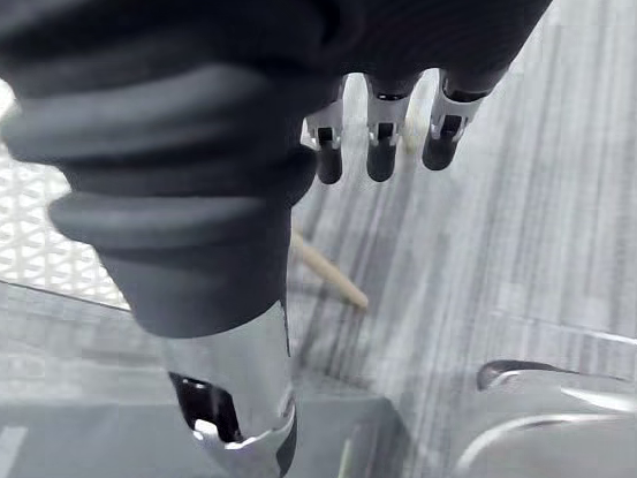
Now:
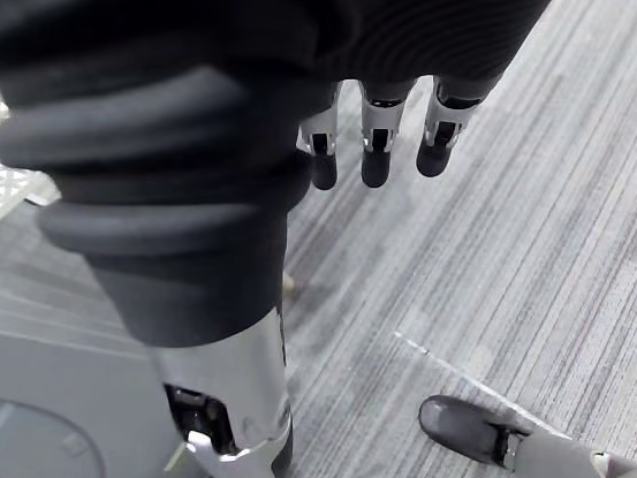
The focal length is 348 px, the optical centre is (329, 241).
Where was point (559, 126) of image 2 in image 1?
[575, 69]
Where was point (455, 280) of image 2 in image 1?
[535, 242]
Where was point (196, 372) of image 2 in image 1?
on the gripper
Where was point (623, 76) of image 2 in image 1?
[616, 8]
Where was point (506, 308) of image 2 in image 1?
[600, 252]
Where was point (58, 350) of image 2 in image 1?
hidden
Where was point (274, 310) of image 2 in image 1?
on the gripper
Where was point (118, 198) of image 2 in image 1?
on the gripper
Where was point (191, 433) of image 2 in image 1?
on the gripper
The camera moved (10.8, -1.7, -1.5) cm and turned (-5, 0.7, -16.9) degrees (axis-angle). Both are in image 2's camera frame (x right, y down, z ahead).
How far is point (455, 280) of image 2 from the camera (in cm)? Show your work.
Match in image 1: (535, 242)
Lens distortion: small
With the camera's turn undone = (535, 242) rotated by (5, -0.7, 16.9) degrees = (524, 271)
Disparity in x = 524 - 455 = 69 px
Pixels from centre = 524 - 329 = 195 px
Depth = (focal length * move right - pixels from centre * move ahead) / disparity = (348 * 10.8 - 195 * (-1.5)) / 69 = (3758.4 - (-292.5)) / 69 = 4050.9 / 69 = 58.7 cm
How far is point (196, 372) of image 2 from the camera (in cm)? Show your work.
Match in image 1: it moves with the camera, so can't triangulate
Estimated depth ~ 5.5 cm
